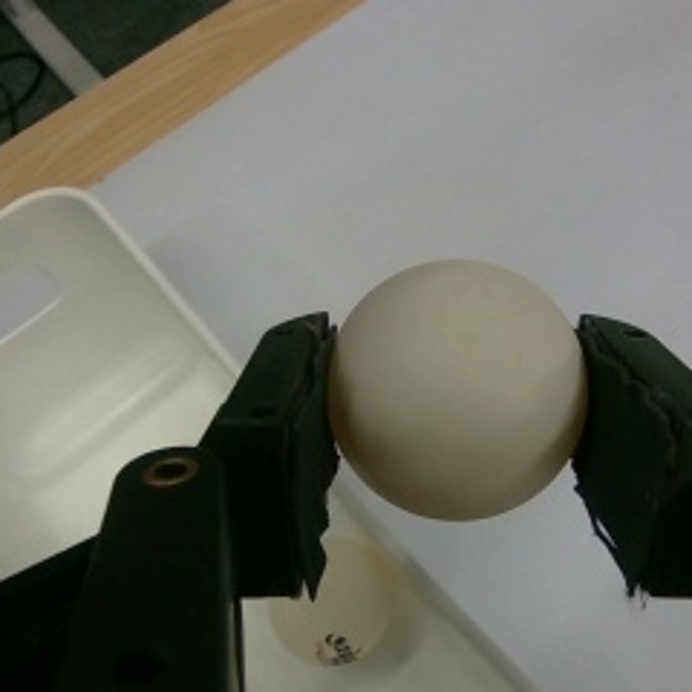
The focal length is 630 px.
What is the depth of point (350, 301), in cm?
28.5
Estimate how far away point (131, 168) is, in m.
0.335
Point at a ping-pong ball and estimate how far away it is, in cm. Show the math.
Location: (457, 373)
Edges: (330, 389), (583, 389)
Apparent size = 583 - 330 = 253 px
Real size: about 3.7 cm
Distance from the camera = focal length * real size / apparent size = 630 * 3.7 / 253 = 9.2 cm
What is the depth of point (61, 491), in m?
0.254
